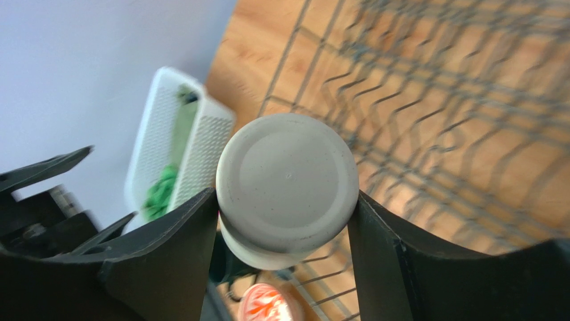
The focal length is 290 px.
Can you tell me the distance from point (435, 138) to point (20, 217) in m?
0.470

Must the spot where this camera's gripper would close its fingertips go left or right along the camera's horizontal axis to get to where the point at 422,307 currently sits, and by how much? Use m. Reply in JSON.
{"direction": "right", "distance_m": 0.033}

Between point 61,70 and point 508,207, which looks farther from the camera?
point 61,70

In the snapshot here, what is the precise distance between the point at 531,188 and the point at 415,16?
238 millimetres

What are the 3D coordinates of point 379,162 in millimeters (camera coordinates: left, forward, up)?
(-129, 378, -5)

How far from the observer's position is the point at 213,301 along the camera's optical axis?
61.0 centimetres

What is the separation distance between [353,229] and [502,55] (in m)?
0.296

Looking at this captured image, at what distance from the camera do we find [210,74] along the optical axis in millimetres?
717

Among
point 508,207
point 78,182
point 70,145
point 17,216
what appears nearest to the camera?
point 508,207

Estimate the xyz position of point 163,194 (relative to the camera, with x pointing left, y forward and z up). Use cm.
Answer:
(26.9, 65.5, -8.0)

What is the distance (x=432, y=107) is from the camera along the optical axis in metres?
0.338

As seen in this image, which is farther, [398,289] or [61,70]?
[61,70]

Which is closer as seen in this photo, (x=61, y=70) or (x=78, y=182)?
(x=61, y=70)

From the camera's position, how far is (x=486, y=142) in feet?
0.974

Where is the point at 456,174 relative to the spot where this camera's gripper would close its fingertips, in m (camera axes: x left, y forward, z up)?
(-0.193, 0.164, 0.000)

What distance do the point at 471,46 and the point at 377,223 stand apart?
0.319 metres

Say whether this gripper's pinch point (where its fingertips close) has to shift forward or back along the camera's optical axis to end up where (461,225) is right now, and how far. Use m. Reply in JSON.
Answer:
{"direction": "forward", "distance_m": 0.156}

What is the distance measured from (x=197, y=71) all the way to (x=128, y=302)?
787mm

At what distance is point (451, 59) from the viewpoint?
327 mm

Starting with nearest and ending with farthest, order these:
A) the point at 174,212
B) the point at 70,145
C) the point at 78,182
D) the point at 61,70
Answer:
the point at 174,212 → the point at 61,70 → the point at 70,145 → the point at 78,182

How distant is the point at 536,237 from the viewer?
26.2 centimetres

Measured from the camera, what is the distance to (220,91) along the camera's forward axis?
26.54 inches

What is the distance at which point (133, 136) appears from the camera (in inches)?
30.77

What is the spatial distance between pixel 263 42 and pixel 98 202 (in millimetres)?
661

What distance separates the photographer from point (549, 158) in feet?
0.858

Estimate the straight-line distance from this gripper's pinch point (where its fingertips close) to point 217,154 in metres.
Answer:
0.482

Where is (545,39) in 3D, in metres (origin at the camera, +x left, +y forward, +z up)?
(-0.251, 0.271, 0.114)
